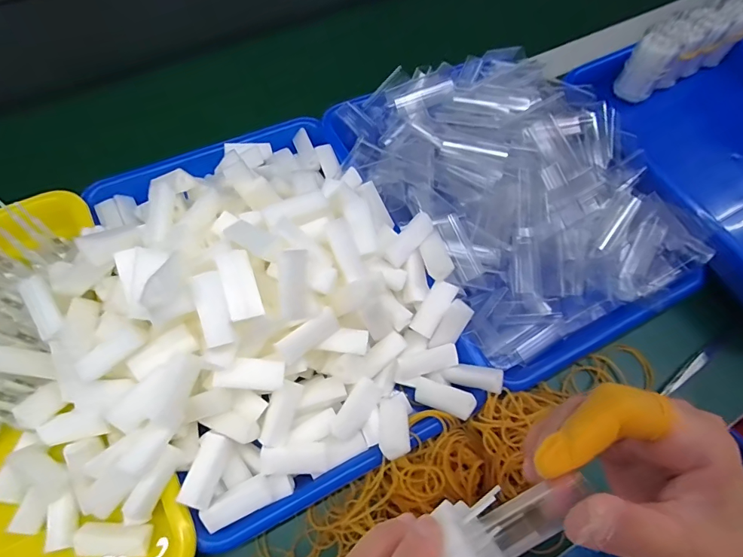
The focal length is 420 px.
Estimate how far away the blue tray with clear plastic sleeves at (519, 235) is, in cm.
39.0
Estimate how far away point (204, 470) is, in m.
0.272
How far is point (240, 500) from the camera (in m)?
0.280
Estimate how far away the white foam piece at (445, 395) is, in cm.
32.0
